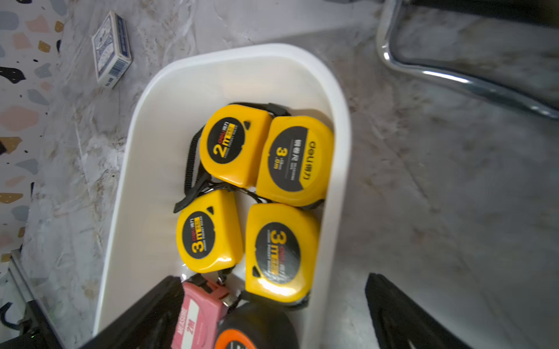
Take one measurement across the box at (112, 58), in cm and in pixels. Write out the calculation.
Physical size ~ 9.8 cm
Edge pixels: (107, 16), (116, 82)
Size in pixels = sqrt((116 - 107)**2 + (82 - 16)**2) = 67 px
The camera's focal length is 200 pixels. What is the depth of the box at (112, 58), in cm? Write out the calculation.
Depth = focal length * physical size / size in pixels = 200 * 9.8 / 67 = 29.3 cm
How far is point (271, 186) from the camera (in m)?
0.133
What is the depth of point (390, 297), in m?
0.078
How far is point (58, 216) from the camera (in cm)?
37.8
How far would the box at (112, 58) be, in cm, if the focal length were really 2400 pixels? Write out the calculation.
Depth = focal length * physical size / size in pixels = 2400 * 9.8 / 67 = 351.0 cm
